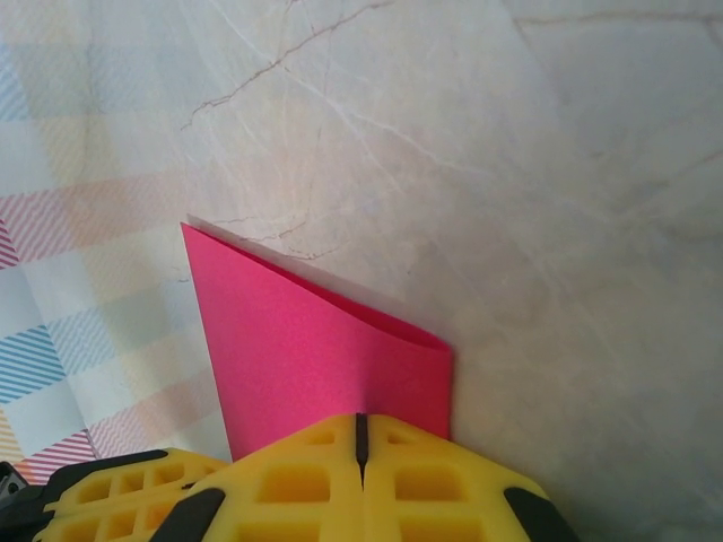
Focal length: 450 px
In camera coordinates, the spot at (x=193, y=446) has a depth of 21.2 cm.
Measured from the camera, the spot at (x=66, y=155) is 20.6 cm away.
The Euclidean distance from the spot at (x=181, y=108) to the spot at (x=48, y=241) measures 28.3 cm.
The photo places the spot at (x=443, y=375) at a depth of 7.2 cm.
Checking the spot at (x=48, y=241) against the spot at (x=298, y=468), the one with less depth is the spot at (x=298, y=468).
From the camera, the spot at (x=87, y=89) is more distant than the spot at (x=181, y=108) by 4.5 cm.
